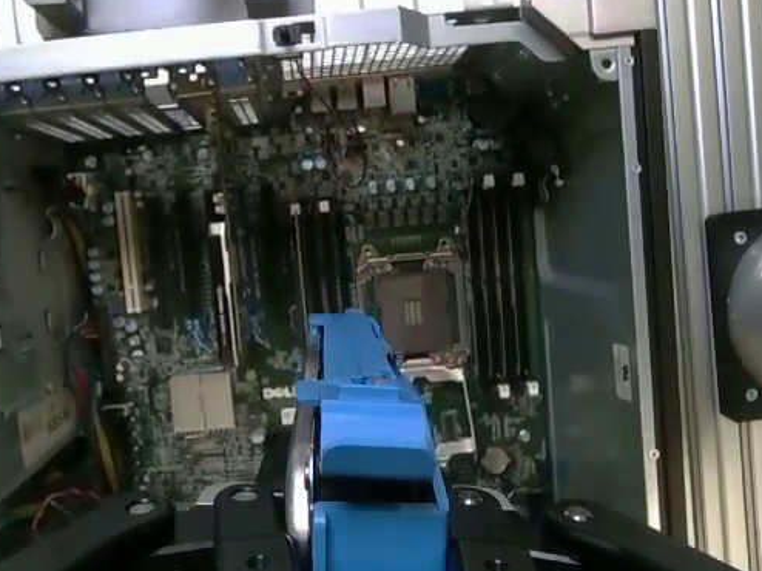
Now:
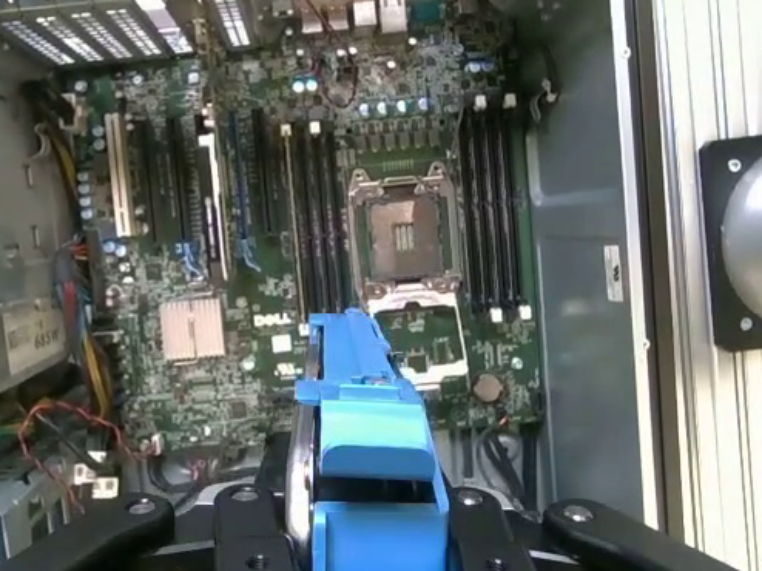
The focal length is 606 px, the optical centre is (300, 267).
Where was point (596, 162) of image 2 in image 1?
[605, 261]
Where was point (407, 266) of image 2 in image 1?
[416, 340]
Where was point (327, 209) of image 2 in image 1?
[336, 283]
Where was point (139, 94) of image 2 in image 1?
[148, 170]
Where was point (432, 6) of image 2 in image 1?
[441, 85]
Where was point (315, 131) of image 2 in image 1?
[324, 210]
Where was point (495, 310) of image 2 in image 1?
[503, 386]
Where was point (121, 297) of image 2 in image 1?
[130, 370]
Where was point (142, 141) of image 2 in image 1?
[152, 217]
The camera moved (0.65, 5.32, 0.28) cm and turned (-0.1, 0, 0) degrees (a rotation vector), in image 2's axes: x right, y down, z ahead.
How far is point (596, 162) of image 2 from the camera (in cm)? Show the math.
In image 1: (605, 261)
Lens distortion: small
With the camera's turn undone = (605, 261) rotated by (0.1, 0, 0) degrees = (605, 260)
Disparity in y = 260 - 162 = 98 px
Pixels from centre = 260 - 267 = -7 px
Depth = (focal length * move down - pixels from centre * move ahead) / disparity = (606 * 5.32 - (-7) * 0.28) / 98 = (3223.92 - (-1.96)) / 98 = 3225.88 / 98 = 32.9 cm
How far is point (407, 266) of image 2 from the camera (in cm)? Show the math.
In image 1: (416, 340)
Lens distortion: small
With the camera's turn undone = (416, 340) rotated by (0.1, 0, 0) degrees = (416, 339)
Disparity in y = 339 - 266 = 73 px
Pixels from centre = 339 - 267 = 72 px
Depth = (focal length * move down - pixels from centre * move ahead) / disparity = (606 * 5.32 - 72 * 0.28) / 73 = (3223.92 - 20.16) / 73 = 3203.76 / 73 = 43.9 cm
